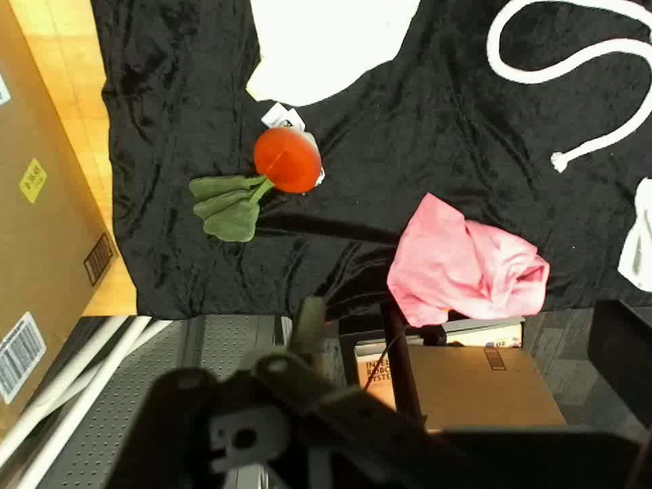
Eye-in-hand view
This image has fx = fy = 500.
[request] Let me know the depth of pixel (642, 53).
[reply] ~58.2 cm.
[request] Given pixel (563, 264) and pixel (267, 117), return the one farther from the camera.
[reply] Pixel (563, 264).
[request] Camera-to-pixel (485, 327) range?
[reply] ~129.0 cm.
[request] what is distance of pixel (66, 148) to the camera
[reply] ~63.2 cm.
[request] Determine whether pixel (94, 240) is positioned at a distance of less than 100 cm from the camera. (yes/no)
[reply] Yes.
